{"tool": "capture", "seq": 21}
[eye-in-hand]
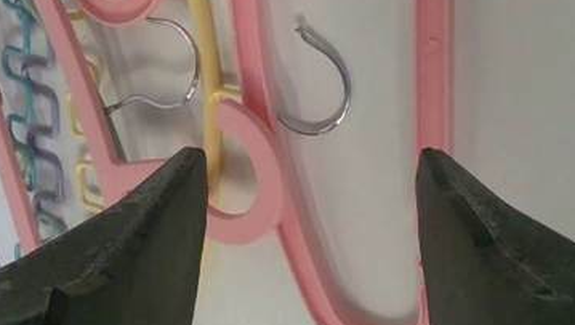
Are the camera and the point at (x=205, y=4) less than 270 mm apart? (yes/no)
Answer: no
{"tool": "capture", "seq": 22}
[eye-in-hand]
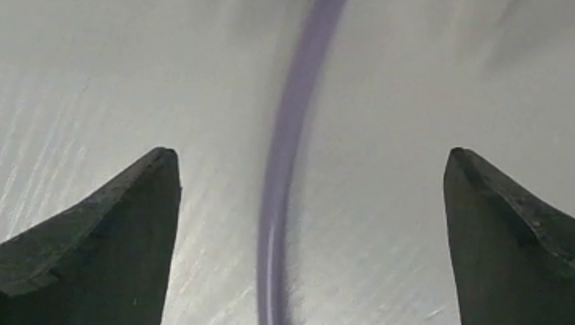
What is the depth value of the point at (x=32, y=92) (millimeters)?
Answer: 178 mm
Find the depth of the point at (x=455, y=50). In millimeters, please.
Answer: 157 mm
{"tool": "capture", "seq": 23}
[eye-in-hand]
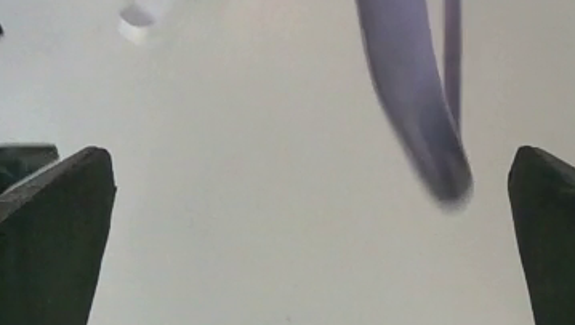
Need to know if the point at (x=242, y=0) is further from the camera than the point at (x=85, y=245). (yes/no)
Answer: yes
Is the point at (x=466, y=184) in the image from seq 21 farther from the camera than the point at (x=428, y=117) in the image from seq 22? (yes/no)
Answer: no
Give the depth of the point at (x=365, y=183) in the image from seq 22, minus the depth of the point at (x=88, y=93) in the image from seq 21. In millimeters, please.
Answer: -212 mm
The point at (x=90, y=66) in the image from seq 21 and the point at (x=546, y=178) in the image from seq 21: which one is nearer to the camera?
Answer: the point at (x=546, y=178) in the image from seq 21
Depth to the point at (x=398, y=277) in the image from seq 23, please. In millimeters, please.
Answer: 471 mm
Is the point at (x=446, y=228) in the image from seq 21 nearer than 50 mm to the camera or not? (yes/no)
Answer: no
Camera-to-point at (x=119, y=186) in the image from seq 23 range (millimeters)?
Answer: 550 mm
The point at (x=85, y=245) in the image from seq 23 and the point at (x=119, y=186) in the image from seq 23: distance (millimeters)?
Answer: 426 mm
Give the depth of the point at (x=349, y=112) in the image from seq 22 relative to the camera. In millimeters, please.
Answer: 169 mm
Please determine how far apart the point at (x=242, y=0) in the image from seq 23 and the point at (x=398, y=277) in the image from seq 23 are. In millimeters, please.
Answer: 240 mm
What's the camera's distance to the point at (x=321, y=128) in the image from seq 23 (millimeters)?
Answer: 501 mm
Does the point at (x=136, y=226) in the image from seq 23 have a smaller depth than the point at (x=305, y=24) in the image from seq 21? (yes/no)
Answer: no
